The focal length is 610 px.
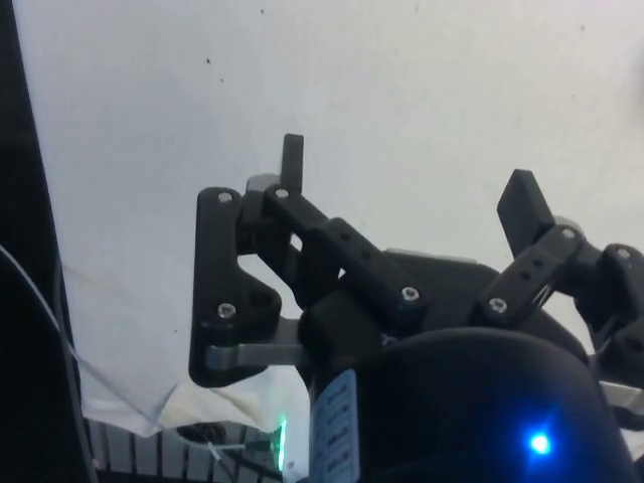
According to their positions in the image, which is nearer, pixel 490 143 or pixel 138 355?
pixel 490 143

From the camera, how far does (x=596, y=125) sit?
52.1 cm

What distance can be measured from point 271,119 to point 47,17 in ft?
0.614

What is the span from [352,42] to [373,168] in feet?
0.395

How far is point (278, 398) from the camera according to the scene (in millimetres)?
800

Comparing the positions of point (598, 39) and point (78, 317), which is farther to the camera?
point (78, 317)

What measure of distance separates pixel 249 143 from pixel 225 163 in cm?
3.2

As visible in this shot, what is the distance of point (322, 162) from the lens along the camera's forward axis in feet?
1.829

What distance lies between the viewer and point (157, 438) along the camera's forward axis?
0.914 metres

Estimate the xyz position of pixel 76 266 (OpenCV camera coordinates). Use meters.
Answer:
(-0.267, 0.015, 0.664)

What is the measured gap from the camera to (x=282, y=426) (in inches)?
33.00

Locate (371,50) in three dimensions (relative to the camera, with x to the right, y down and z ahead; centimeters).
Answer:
(3.7, -15.8, 48.3)

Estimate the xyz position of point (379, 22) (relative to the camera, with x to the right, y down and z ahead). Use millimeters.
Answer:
(42, -174, 468)

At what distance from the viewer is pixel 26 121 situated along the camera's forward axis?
1.785ft

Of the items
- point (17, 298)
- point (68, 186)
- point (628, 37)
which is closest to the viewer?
point (628, 37)

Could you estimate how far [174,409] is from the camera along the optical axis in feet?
2.716

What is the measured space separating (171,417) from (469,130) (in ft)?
1.843

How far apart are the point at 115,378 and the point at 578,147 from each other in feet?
2.030

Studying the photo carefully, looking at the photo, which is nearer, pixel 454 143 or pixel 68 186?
pixel 454 143

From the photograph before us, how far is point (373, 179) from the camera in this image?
1.865ft

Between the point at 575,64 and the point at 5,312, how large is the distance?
0.657 meters

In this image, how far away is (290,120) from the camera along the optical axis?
0.528m

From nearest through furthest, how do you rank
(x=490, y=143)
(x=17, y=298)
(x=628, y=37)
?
1. (x=628, y=37)
2. (x=490, y=143)
3. (x=17, y=298)
